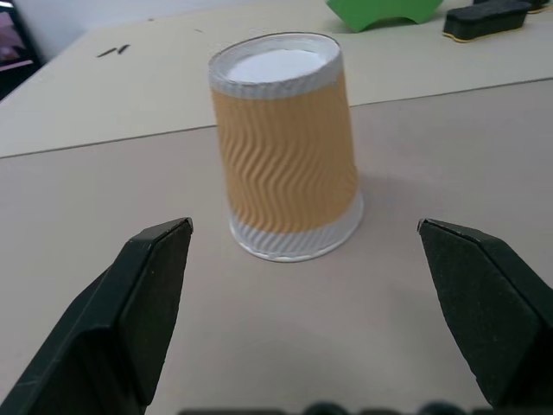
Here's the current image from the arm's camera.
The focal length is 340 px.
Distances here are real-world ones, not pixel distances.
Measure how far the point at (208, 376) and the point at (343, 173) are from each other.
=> 9.8 cm
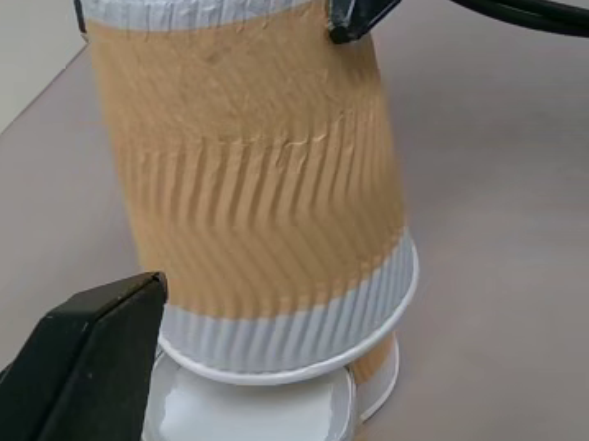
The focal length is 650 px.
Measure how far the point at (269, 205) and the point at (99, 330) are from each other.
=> 5.6 cm
